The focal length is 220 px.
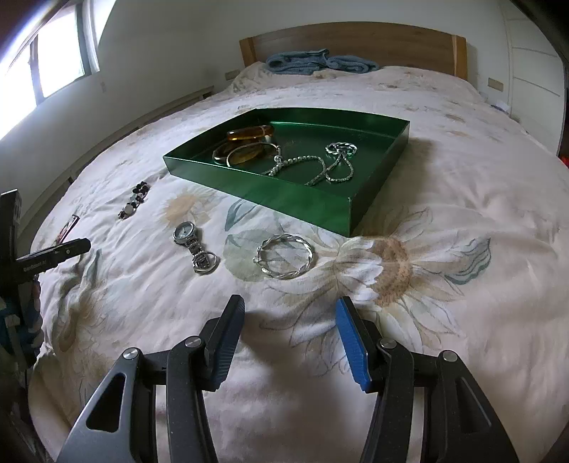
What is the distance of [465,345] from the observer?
0.259 feet

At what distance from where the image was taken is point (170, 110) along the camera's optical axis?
137.6cm

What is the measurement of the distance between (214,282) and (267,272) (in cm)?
3.8

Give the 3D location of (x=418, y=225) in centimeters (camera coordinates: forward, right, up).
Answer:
(14.3, 9.5, 1.3)

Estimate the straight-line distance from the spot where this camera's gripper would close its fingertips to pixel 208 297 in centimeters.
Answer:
5.5

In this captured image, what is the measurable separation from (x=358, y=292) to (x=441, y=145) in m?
0.268

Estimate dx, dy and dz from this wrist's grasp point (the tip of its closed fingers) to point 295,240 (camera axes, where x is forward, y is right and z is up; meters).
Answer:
(0.029, 0.003, 0.038)

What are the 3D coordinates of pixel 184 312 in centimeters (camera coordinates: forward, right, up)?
(12.8, -6.9, -4.6)

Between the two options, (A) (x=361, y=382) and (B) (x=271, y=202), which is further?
(B) (x=271, y=202)

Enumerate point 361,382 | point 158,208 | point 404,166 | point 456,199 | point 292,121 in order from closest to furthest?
point 361,382 < point 456,199 < point 404,166 < point 158,208 < point 292,121

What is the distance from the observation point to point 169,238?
7.36 inches

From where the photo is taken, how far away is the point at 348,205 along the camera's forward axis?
0.134m

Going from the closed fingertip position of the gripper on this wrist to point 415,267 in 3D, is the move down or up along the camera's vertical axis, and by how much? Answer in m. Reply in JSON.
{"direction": "up", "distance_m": 0.022}

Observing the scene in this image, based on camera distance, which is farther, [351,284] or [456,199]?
[456,199]

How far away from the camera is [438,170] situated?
190 millimetres

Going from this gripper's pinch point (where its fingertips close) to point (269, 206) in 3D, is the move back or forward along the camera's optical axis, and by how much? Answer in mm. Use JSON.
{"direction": "forward", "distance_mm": 59}

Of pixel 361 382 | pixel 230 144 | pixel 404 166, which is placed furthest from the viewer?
pixel 230 144

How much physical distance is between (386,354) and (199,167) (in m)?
0.244

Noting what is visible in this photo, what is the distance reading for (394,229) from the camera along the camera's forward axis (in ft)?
0.479

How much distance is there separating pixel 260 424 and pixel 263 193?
0.165 metres

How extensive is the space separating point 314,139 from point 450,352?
0.298 metres

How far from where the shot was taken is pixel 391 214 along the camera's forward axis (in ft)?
0.514

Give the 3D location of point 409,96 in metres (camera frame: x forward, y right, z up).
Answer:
(0.519, 0.389, 0.476)

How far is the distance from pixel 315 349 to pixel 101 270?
9.30 inches

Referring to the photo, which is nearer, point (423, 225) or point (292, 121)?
point (423, 225)

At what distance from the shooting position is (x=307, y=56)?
1.053 m

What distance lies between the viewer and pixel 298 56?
41.87 inches
